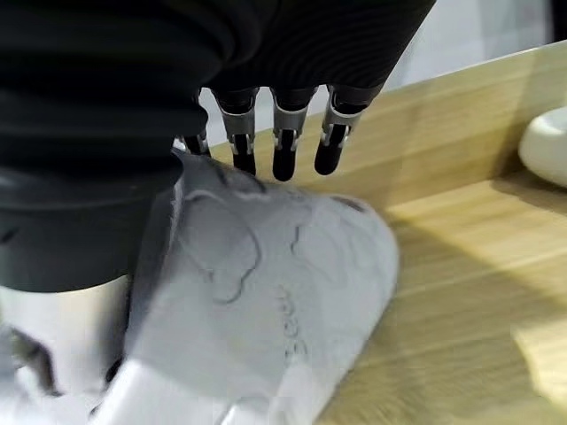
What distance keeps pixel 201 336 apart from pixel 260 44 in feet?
0.248

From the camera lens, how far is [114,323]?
0.070 meters

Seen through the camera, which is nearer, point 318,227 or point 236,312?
point 236,312

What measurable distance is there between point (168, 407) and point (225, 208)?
0.059 m

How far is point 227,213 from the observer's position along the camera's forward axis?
0.096 metres

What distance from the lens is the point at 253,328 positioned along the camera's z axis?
0.291ft

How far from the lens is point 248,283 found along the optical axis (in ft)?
0.302

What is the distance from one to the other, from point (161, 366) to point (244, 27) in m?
0.080

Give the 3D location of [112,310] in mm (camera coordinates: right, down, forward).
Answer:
(-39, 21, 69)

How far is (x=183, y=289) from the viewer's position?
8.1 cm

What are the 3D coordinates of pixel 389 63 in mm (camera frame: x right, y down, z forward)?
(33, -45, 78)

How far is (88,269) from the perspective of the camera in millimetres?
61

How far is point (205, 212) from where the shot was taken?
0.299 feet

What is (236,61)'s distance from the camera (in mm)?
61

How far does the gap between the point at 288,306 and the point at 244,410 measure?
1.30 inches

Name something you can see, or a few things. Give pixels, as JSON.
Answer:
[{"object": "grey slipper", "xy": [275, 292]}]

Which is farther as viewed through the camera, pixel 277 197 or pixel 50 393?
pixel 277 197
